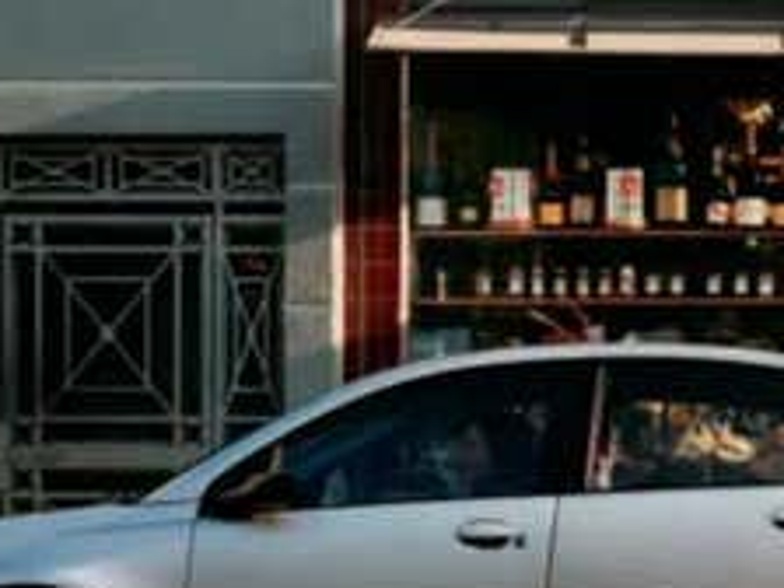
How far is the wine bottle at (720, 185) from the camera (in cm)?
1709.4
